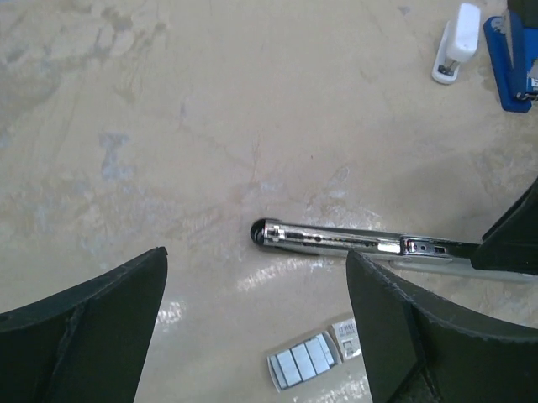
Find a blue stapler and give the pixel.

x=513, y=59

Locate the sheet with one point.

Not in view

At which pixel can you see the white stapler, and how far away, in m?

x=454, y=42, 0.364 m

